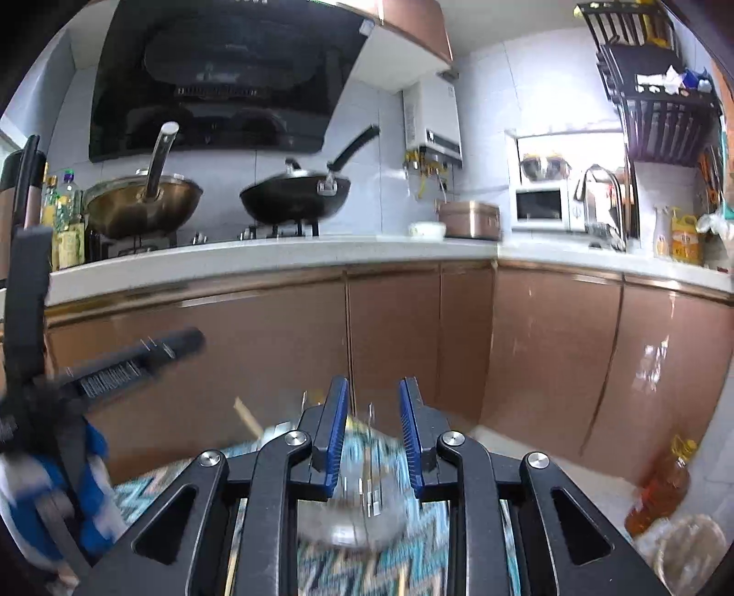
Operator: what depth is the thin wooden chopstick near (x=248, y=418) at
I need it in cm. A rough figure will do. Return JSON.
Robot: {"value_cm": 44}
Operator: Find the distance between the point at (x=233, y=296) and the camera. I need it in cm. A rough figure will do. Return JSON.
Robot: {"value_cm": 40}
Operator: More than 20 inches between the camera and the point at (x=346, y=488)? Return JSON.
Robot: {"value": false}
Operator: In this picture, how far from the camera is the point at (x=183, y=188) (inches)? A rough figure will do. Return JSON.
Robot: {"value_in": 19}
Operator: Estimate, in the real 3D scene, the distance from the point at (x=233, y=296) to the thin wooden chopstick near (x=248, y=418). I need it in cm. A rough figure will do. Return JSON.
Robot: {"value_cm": 22}
